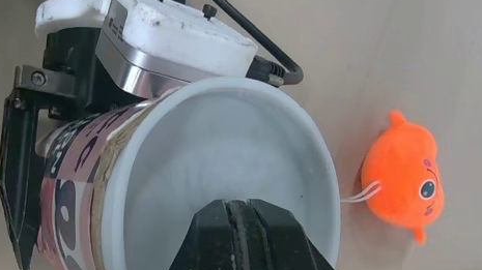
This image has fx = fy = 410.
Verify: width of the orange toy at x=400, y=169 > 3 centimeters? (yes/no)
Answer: yes
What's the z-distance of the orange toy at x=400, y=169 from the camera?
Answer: 31.0 centimeters
